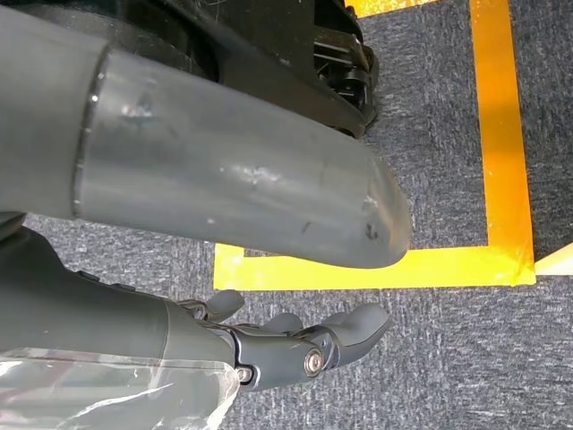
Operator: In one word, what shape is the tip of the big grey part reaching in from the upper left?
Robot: Rounded
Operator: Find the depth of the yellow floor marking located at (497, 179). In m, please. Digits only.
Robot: 0.672
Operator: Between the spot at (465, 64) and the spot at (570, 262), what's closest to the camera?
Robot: spot at (570, 262)
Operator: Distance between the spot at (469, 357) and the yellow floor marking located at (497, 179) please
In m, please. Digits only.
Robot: 0.306
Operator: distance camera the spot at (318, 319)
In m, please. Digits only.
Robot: 0.713
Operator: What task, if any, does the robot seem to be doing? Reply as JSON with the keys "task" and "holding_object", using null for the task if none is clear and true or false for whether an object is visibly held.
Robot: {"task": null, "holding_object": false}
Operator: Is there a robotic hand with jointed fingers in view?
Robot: Yes, at the lower left.
